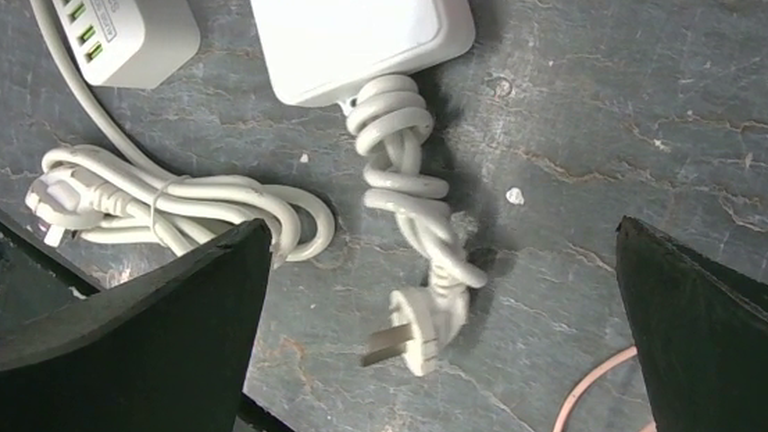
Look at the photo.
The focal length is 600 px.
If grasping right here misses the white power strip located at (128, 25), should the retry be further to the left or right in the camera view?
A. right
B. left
B. left
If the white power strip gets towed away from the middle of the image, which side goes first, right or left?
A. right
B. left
B. left
